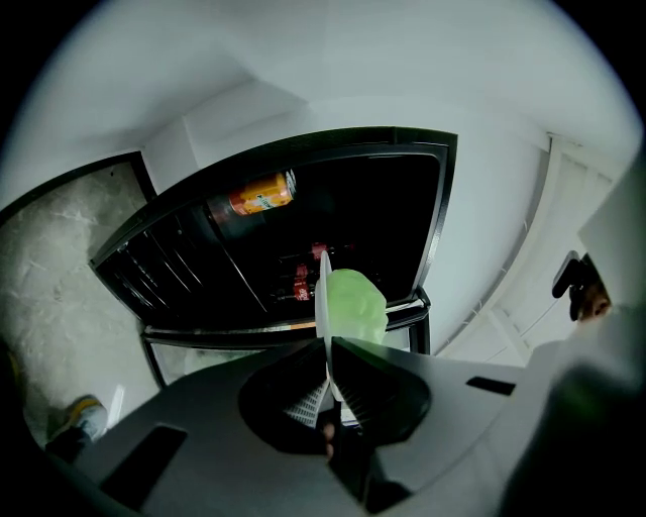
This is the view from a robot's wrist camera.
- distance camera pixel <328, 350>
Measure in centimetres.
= 9.7
